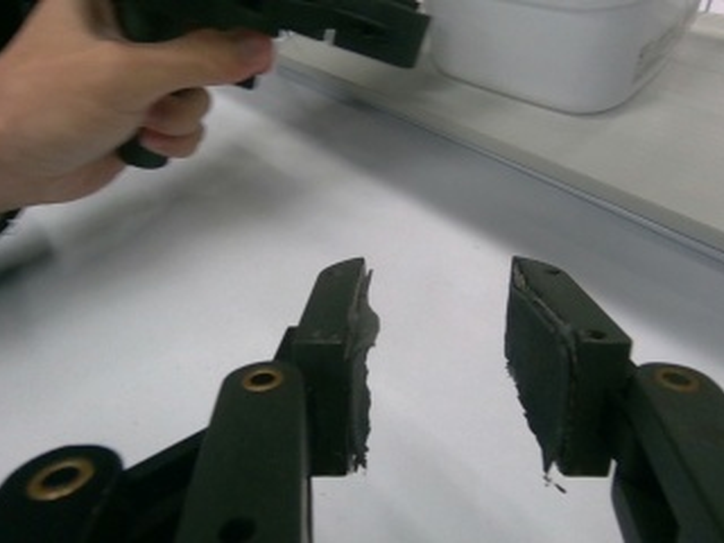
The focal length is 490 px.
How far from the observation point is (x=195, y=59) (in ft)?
0.64

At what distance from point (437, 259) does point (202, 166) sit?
6.56 inches

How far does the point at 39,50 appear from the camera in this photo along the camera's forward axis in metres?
0.20

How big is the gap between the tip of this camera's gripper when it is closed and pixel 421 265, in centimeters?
10.9

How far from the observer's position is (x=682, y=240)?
0.19 meters

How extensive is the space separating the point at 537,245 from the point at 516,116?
7.3 centimetres

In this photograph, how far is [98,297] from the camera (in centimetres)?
25.7

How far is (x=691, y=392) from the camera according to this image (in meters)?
0.06

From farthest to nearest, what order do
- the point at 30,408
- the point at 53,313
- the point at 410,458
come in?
the point at 53,313 > the point at 30,408 > the point at 410,458

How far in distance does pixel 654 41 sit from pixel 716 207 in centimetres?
8.1

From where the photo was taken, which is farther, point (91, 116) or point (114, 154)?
point (114, 154)

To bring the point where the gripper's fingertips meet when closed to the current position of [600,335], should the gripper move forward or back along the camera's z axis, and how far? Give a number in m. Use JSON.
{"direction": "back", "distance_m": 0.039}

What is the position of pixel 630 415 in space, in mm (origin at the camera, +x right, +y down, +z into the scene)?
(38, 21, 68)

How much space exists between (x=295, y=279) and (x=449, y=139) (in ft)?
0.37

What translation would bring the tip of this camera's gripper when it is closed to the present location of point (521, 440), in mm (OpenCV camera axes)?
(37, 51, 52)

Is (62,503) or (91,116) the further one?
(91,116)

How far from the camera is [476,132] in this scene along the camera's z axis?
0.800 feet

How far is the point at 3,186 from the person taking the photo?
0.22 metres

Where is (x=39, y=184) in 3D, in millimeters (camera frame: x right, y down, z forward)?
(-143, -39, 229)

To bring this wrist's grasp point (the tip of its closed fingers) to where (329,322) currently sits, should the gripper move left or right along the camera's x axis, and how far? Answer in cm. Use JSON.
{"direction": "left", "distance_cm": 2.2}

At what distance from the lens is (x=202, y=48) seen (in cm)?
19.4

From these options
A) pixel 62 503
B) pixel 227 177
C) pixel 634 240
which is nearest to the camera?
pixel 62 503

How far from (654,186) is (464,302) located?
0.09m

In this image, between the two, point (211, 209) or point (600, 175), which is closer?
point (600, 175)

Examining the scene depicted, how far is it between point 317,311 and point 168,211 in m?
0.23

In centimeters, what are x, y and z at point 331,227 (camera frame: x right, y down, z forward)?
(-1.5, -2.2, 24.9)

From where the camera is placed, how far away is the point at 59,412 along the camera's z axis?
218mm
